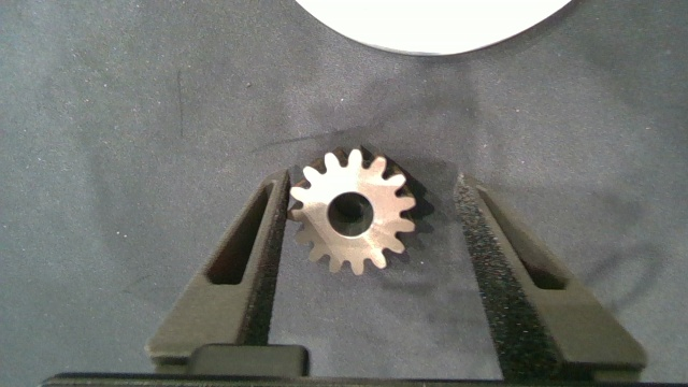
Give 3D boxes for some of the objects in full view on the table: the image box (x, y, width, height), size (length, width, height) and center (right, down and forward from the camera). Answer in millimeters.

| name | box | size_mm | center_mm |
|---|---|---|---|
| copper metal gear | [290, 149, 126, 126] | [38, 37, 31] | [4, 3, 125] |

